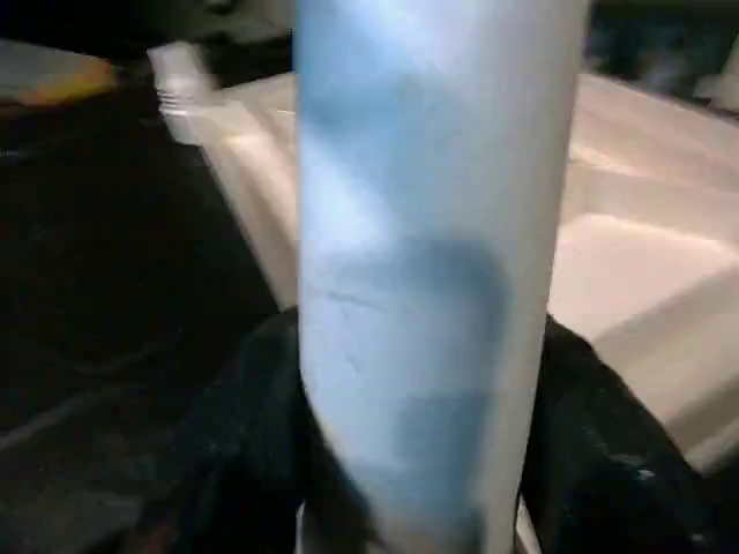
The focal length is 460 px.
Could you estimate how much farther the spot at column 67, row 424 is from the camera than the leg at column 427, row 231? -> The spot at column 67, row 424 sits 0.218 metres further back.
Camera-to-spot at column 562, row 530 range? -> 0.070 metres.
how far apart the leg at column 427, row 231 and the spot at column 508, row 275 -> Best guess: 0.014 metres.
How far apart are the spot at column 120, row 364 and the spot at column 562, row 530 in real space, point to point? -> 0.308 metres
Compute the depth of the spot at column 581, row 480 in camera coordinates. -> Looks like 0.067 metres.
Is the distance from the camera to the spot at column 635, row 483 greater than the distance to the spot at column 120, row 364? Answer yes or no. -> No
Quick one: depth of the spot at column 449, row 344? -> Close to 0.063 metres.
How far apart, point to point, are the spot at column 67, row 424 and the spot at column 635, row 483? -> Roughly 0.315 metres in a straight line.
